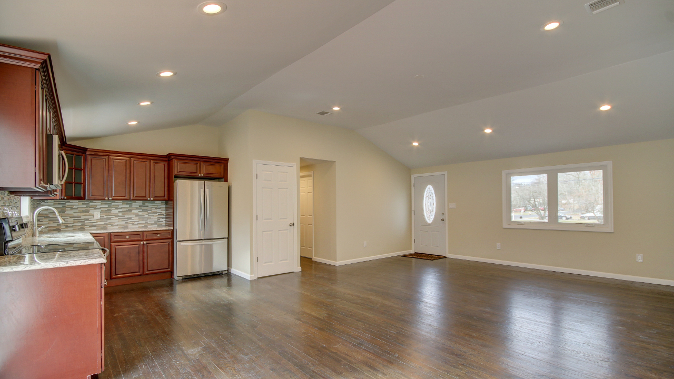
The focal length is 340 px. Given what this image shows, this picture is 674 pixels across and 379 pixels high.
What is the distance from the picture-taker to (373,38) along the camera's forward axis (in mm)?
3195

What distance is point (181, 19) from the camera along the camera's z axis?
2.23 metres

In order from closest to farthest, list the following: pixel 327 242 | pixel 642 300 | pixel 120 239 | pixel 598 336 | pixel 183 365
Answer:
pixel 183 365 < pixel 598 336 < pixel 642 300 < pixel 120 239 < pixel 327 242

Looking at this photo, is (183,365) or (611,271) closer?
(183,365)

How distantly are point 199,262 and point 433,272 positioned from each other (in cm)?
401

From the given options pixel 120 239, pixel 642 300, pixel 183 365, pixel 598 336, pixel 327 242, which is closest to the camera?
pixel 183 365

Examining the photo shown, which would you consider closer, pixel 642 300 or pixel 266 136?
pixel 642 300

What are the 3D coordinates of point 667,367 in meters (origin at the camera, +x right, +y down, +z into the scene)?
(2.48, 1.33, 2.58)

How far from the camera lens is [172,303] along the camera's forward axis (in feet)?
13.8

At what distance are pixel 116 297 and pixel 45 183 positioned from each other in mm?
2894

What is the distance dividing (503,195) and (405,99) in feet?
10.7

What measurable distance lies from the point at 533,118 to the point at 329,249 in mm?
4283

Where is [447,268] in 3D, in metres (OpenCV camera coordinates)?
(2.07, 1.48, 6.46)

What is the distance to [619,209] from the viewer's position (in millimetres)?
5559

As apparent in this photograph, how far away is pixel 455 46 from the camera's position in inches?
132

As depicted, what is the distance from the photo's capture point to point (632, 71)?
13.0 ft

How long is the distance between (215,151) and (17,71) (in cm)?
475

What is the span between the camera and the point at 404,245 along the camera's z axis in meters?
8.20

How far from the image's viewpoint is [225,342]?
305 centimetres

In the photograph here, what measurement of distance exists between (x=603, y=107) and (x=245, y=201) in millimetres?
5441

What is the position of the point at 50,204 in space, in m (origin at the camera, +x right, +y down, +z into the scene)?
(-4.20, 0.22, 5.03)

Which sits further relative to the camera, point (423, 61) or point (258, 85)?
point (258, 85)

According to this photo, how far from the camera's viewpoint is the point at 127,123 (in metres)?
4.93
